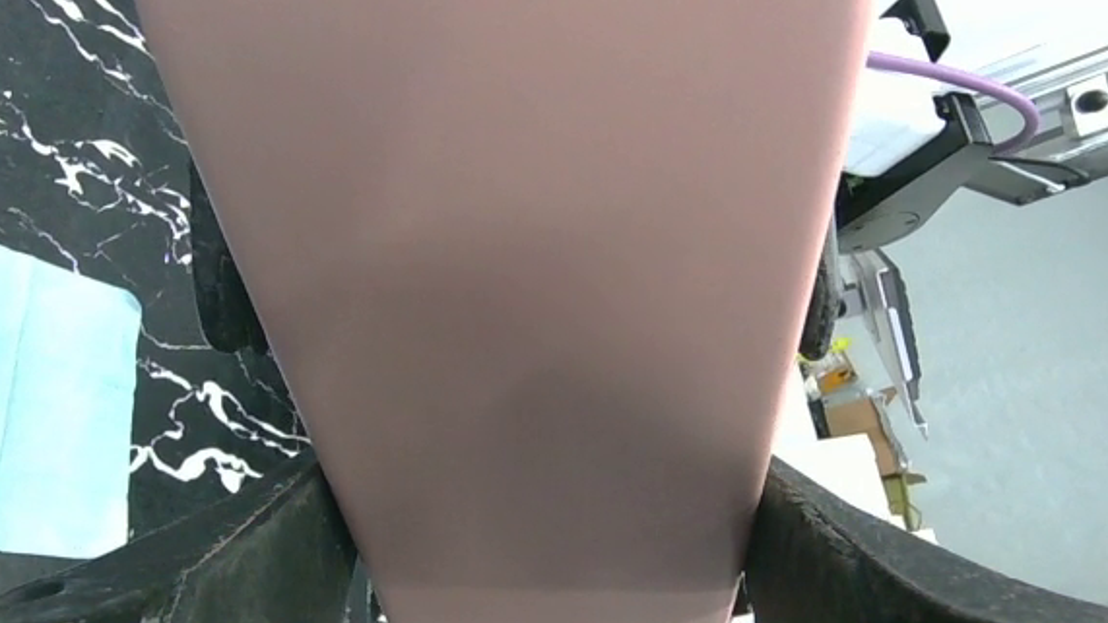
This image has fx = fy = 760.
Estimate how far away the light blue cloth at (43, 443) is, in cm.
36.4
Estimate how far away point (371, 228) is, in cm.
8.9
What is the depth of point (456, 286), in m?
0.09
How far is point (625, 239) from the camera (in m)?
0.09
